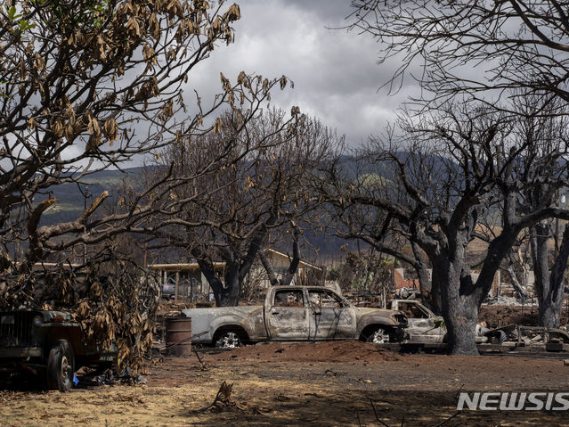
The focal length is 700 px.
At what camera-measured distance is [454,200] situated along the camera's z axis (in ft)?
98.5

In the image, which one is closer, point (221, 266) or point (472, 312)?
point (472, 312)

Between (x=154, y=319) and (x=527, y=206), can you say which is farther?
(x=527, y=206)

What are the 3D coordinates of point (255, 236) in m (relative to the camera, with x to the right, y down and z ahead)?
(-1.13, 0.89, 26.75)

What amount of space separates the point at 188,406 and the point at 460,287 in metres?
10.5

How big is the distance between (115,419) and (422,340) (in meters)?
12.7

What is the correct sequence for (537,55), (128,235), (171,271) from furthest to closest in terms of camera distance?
(171,271) → (128,235) → (537,55)

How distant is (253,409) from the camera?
8.94 meters

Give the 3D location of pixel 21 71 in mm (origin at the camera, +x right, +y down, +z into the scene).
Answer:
(-3267, -1761, 8605)

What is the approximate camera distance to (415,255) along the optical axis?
2620cm

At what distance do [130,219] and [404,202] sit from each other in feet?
65.7

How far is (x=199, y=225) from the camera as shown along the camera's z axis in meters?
13.3

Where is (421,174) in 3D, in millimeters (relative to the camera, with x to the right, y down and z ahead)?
(5168, -1477, 26396)

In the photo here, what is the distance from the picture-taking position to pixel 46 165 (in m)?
9.98

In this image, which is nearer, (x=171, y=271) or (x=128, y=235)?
(x=128, y=235)

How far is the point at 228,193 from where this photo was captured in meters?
27.0

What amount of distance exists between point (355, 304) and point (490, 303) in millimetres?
15009

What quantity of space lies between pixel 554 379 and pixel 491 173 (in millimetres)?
5208

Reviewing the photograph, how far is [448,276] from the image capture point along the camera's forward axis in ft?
58.1

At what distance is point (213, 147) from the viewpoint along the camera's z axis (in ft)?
95.8

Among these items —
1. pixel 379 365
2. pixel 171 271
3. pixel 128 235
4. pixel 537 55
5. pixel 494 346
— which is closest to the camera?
pixel 537 55

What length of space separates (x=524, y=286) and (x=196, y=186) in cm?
3158

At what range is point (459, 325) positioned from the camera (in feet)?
57.9
